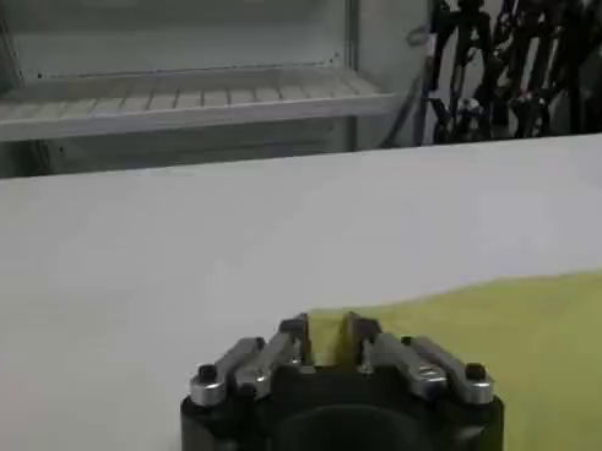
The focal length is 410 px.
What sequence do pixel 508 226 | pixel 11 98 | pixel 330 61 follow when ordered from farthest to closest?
pixel 330 61
pixel 11 98
pixel 508 226

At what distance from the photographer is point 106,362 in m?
0.21

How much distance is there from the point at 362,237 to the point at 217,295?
0.12 metres

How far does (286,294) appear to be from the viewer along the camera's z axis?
10.11 inches

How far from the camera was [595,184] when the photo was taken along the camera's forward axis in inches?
15.17

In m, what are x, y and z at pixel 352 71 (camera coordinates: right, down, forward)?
(0.141, -0.421, 1.112)

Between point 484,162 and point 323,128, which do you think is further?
point 323,128

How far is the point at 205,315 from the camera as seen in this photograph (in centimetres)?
24.2

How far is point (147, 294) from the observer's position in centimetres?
25.8

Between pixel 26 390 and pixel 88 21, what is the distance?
109.7 cm

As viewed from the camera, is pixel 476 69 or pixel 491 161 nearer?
pixel 491 161

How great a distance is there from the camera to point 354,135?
126.1cm

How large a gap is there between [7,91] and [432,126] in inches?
43.17

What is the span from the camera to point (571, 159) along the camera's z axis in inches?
17.12

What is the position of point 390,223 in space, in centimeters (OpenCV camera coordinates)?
(7.2, -0.1, 32.8)

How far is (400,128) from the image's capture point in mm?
1290

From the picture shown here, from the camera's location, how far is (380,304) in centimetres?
24.7

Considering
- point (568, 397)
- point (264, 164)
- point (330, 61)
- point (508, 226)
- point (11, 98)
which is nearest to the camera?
point (568, 397)

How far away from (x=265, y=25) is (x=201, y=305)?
1.05 m

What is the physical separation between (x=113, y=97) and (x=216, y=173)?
64.8 centimetres

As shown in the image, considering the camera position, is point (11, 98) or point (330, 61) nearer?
point (11, 98)

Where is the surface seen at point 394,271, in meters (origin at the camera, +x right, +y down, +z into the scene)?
(0.064, 0.031, 0.276)

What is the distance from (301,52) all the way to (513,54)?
0.57 metres
